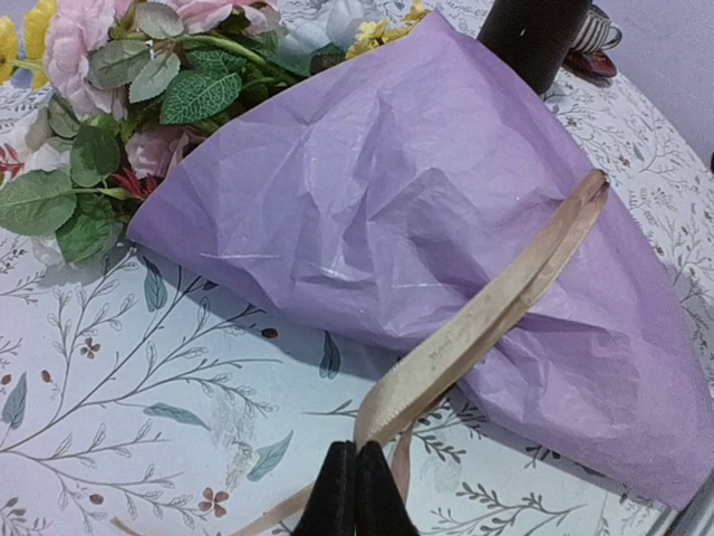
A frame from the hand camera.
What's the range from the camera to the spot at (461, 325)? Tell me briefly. Depth: 132 mm.
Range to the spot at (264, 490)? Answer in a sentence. I'd say 152 mm.
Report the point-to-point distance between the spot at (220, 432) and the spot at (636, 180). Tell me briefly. Estimated: 435 mm.
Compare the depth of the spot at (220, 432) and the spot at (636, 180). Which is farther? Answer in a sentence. The spot at (636, 180) is deeper.
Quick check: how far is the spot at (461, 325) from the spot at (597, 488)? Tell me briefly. About 163 mm apart.
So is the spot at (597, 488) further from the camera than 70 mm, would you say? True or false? True.
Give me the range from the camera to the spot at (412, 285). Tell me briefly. About 154 mm.
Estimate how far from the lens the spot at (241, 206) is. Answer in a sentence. It's 144 mm away.
